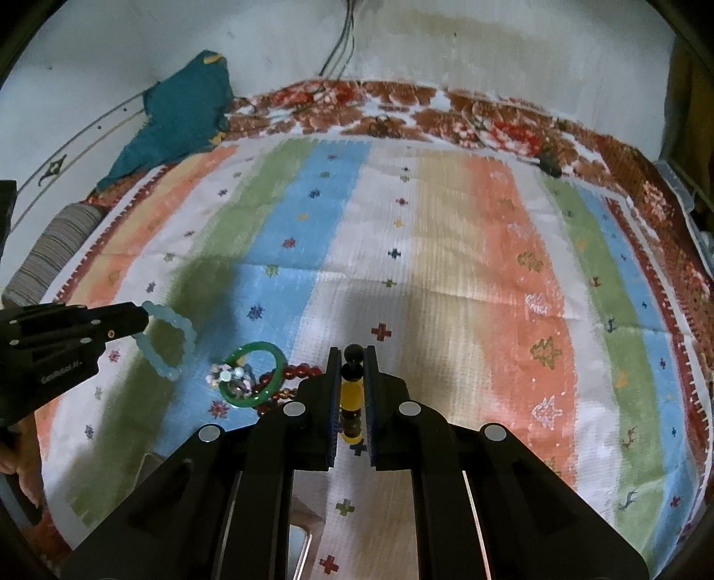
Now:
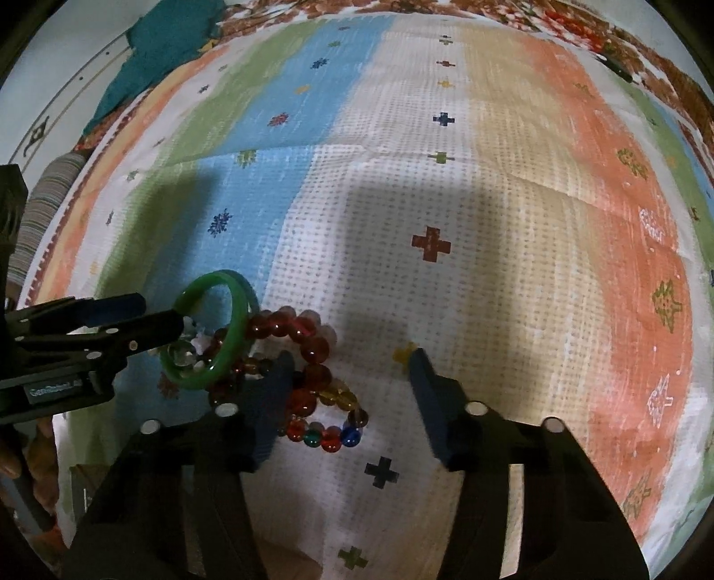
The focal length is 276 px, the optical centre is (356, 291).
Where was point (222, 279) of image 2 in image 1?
[261, 347]
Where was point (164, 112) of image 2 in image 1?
[187, 202]
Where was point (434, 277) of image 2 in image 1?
[382, 349]
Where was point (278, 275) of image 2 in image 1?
[298, 346]
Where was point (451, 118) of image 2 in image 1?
[399, 253]
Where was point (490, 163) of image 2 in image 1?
[417, 285]
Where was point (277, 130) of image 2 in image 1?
[289, 252]
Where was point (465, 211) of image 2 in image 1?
[400, 313]
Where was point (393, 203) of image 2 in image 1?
[361, 309]
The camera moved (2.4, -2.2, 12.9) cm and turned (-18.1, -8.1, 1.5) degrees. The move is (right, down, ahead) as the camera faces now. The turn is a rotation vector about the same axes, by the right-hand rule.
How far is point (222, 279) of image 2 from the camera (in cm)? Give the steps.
Match in image 1: (261, 347)
Lens distortion: too large to triangulate
Depth ≈ 15.4 cm
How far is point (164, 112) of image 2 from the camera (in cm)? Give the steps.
Match in image 1: (187, 202)
Lens distortion: too large to triangulate
Depth ≈ 27.9 cm
